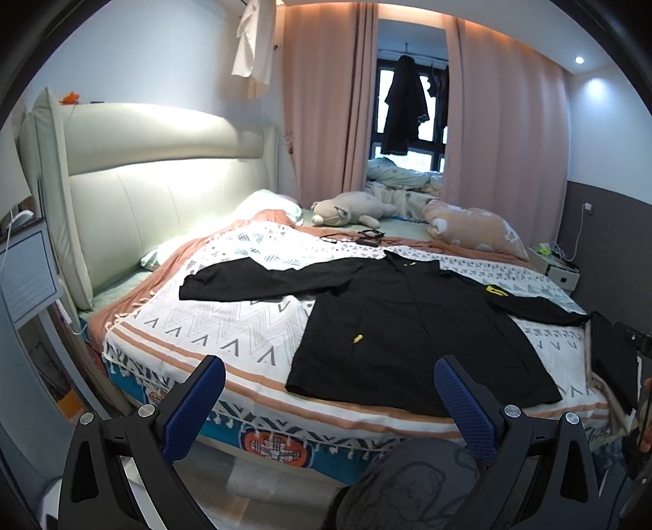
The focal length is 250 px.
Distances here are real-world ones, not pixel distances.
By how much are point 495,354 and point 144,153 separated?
1260 mm

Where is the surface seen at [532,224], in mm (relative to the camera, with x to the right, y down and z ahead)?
(1718, -486, 1530)

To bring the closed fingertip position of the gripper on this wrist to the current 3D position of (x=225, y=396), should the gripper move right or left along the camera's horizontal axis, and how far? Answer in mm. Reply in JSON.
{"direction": "left", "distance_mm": 168}

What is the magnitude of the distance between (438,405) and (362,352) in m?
0.17

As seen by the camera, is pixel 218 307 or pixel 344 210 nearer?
pixel 218 307

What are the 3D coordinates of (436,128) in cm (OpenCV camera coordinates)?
(120.0, -170.6, 218.8)

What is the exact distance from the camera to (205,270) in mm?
683

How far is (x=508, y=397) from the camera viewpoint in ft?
1.10

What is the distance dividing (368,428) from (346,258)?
0.66 m

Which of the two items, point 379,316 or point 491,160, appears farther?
point 491,160

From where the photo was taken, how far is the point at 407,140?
6.248ft

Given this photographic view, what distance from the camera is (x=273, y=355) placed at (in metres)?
0.42

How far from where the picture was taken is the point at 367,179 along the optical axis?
196.6 centimetres

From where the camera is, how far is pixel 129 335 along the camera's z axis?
0.42 metres

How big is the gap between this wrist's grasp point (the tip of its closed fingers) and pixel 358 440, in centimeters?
31.4

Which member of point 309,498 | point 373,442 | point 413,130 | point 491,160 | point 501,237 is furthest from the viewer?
point 413,130

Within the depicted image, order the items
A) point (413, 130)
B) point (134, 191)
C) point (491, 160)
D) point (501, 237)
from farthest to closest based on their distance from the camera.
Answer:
point (413, 130) → point (491, 160) → point (501, 237) → point (134, 191)

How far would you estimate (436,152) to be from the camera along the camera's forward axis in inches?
92.09

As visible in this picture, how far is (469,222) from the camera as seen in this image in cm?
123.7

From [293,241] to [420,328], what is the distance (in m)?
0.72

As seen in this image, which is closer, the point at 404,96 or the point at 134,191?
the point at 134,191

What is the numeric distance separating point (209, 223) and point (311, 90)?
1.32 m

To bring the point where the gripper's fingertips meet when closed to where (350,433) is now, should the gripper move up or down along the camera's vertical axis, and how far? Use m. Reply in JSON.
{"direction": "down", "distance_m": 0.197}

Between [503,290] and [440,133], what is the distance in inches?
90.73

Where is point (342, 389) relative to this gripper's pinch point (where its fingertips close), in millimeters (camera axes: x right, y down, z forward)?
(24, 132, 238)

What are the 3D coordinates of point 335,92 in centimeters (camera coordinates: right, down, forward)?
(5.8, -142.0, 147.6)

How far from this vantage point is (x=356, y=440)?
0.35 metres
